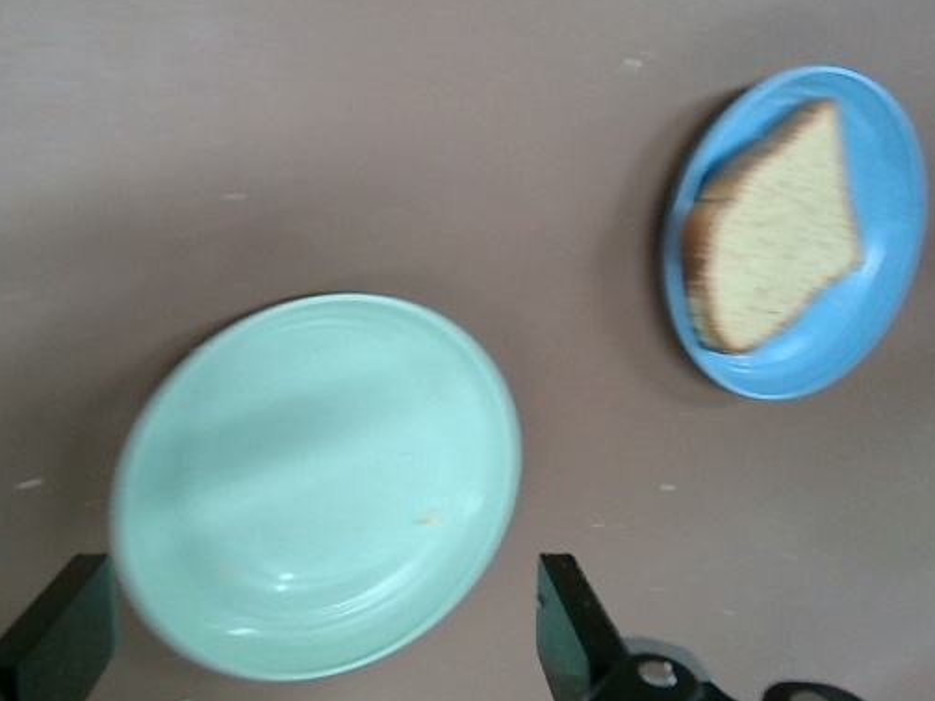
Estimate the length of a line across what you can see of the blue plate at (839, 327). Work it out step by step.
Physical span ≈ 19.3 cm
Edge pixels: (720, 382), (871, 80)
Apparent span = √((871 − 720)² + (382 − 80)²) = 338 px
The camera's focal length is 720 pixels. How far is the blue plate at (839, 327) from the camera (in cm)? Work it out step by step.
Depth = focal length × physical span ÷ apparent span = 720 × 19.3 ÷ 338 = 41.1 cm
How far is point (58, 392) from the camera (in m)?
0.308
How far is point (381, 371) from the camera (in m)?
0.350
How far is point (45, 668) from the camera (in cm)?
11.9
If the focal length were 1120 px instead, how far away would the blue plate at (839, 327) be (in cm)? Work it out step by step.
Depth = focal length × physical span ÷ apparent span = 1120 × 19.3 ÷ 338 = 64.0 cm
